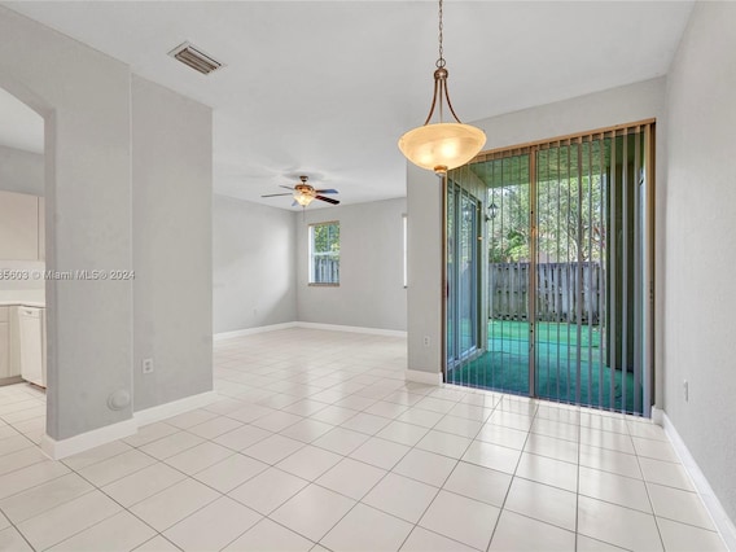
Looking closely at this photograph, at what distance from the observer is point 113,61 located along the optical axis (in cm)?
272

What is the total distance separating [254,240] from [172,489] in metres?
6.20

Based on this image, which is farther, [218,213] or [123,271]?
[218,213]

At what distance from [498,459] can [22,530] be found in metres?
2.61

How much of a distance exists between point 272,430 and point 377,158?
12.1 feet

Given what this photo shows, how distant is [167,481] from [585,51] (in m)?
4.06

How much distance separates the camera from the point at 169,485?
210 cm

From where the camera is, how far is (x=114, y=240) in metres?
2.73

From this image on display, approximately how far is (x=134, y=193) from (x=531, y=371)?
396 centimetres

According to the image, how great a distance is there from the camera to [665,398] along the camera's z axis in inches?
104

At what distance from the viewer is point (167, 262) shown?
10.5ft

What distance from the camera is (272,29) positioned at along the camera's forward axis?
7.77 feet

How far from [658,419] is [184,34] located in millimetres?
4630

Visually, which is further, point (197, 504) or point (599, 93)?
point (599, 93)

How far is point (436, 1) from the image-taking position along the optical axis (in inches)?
81.6

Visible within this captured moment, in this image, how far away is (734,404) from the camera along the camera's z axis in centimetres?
149

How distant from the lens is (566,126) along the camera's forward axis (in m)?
3.16

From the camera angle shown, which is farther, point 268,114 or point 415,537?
point 268,114

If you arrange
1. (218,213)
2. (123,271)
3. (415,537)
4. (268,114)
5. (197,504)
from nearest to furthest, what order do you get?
(415,537) < (197,504) < (123,271) < (268,114) < (218,213)

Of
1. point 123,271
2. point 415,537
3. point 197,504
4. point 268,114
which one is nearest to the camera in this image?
point 415,537

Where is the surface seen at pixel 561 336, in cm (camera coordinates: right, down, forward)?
(186, 57, 320)

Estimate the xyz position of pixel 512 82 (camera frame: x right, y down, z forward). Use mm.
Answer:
(1252, -1669, 2911)

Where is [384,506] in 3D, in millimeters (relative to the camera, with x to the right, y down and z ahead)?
(92, 1231, 1844)
